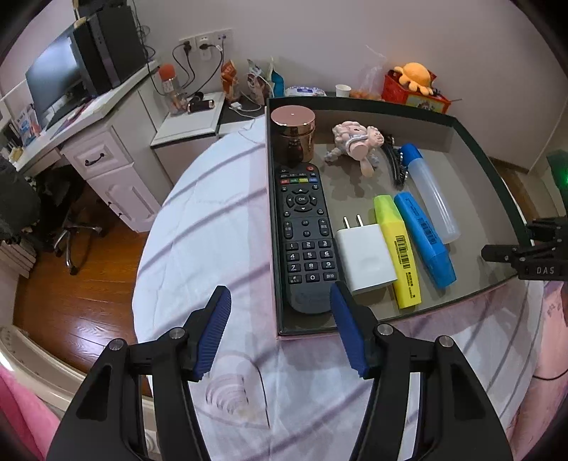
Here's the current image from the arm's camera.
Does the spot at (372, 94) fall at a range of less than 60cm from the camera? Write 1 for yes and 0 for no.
0
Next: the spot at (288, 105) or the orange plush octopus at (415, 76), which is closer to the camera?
the spot at (288, 105)
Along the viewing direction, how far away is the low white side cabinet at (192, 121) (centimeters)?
approximately 79.1cm
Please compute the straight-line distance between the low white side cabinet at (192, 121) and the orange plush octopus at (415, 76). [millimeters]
approximately 1044mm
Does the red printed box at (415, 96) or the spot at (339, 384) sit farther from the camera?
the red printed box at (415, 96)
